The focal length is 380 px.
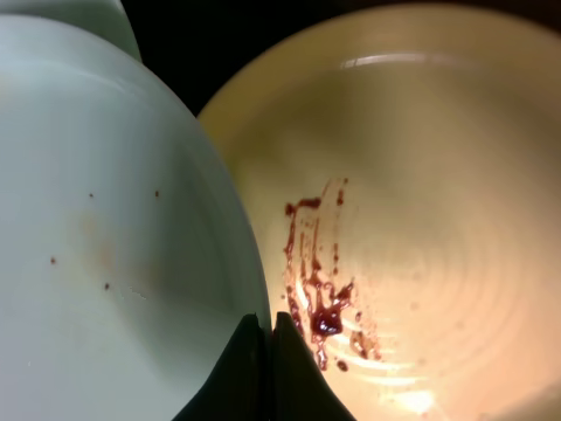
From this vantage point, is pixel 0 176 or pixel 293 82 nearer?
pixel 0 176

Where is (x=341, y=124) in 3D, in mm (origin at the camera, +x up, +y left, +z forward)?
(34, -24, 151)

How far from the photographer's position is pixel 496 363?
15.7 cm

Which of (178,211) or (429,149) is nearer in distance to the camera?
(178,211)

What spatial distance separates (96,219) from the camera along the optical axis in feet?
0.40

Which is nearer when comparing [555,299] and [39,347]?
[39,347]

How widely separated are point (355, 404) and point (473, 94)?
0.442 ft

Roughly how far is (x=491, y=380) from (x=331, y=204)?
0.10m

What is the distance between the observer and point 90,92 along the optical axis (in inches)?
4.63

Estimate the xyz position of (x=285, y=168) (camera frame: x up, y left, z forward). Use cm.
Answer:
(1.7, -0.2, 15.5)

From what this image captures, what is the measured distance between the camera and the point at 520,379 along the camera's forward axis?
0.513 ft

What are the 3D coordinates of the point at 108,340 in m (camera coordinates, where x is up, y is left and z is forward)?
(-0.044, 0.058, 0.124)

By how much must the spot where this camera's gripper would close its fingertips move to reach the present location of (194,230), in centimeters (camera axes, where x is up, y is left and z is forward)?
(2.8, 2.3, 2.6)

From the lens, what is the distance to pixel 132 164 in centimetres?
12.1

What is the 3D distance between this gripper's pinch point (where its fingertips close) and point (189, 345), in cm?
3.9

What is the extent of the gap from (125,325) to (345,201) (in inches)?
3.69

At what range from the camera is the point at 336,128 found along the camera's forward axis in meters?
0.15

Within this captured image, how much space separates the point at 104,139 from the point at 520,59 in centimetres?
14.7

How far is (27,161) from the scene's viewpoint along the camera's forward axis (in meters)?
0.12

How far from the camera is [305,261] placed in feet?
0.52

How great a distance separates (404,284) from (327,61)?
0.309 feet

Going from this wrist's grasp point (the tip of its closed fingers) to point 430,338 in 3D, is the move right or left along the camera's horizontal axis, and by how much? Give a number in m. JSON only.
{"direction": "right", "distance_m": 0.067}

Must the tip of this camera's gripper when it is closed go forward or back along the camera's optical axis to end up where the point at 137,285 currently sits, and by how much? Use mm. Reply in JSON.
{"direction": "forward", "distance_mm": 28}

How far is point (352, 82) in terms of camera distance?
148mm
